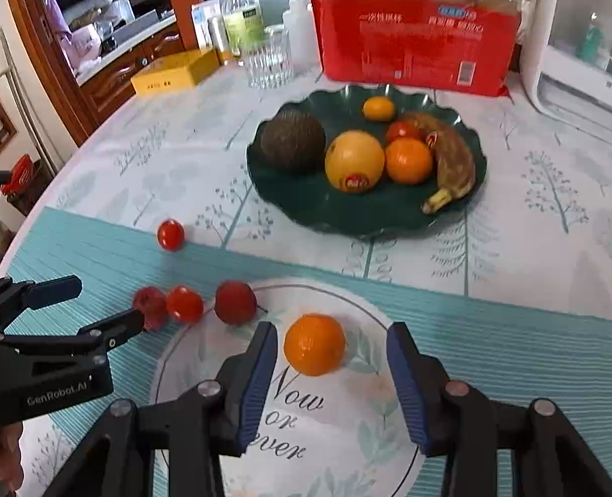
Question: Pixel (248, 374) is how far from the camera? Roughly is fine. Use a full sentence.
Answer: Pixel (248, 374) sits 8cm from the camera.

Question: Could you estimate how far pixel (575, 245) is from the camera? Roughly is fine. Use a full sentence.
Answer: Along the camera's viewing axis, pixel (575, 245) is 21cm out.

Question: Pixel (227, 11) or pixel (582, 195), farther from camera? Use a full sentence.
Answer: Of pixel (227, 11) and pixel (582, 195), the camera is farther from pixel (227, 11).

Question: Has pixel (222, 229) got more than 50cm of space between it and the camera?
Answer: no

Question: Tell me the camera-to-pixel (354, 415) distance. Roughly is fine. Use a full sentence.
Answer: Pixel (354, 415) sits 18cm from the camera.

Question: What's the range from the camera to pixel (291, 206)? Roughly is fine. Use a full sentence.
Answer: The estimated depth of pixel (291, 206) from the camera is 26cm.

